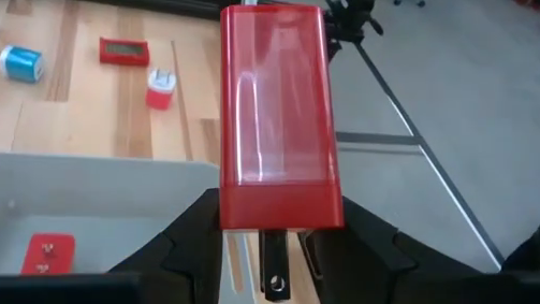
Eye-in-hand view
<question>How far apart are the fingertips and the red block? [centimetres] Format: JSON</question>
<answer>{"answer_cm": 3.8}</answer>
